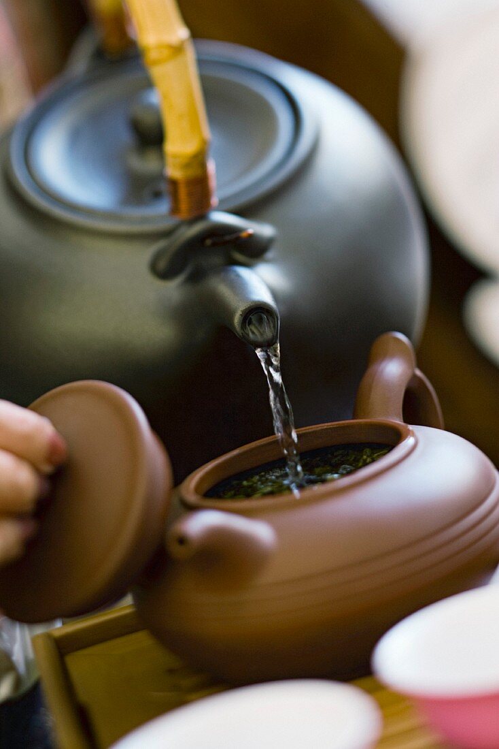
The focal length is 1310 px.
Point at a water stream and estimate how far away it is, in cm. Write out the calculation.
Location: (282, 416)
Endpoints: (267, 346), (298, 495)
Size in the image = √((298 − 267)² + (495 − 346)²) = 152 px
True size ≈ 4.1 cm
Distance = focal length × true size ÷ size in the image = 1310 × 4.1 ÷ 152 = 35.3 cm
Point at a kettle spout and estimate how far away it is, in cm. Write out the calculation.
Location: (221, 545)
Endpoints: (166, 537), (270, 553)
Size in the image = √((270 − 166)² + (553 − 537)²) = 105 px
True size ≈ 2.4 cm
Distance = focal length × true size ÷ size in the image = 1310 × 2.4 ÷ 105 = 29.9 cm
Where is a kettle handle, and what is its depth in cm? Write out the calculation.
Location: (396, 386)
Endpoints: (373, 343), (425, 425)
Size in the image = √((425 − 373)² + (425 − 343)²) = 97 px
True size ≈ 2.7 cm
Distance = focal length × true size ÷ size in the image = 1310 × 2.7 ÷ 97 = 36.5 cm
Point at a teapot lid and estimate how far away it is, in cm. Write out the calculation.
Location: (125, 141)
Endpoints: (10, 170), (306, 112)
Size in the image = √((306 − 10)² + (170 − 112)²) = 302 px
True size ≈ 10.5 cm
Distance = focal length × true size ÷ size in the image = 1310 × 10.5 ÷ 302 = 45.5 cm
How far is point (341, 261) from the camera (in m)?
0.420
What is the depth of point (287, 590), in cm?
29.3
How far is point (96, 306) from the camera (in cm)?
39.6
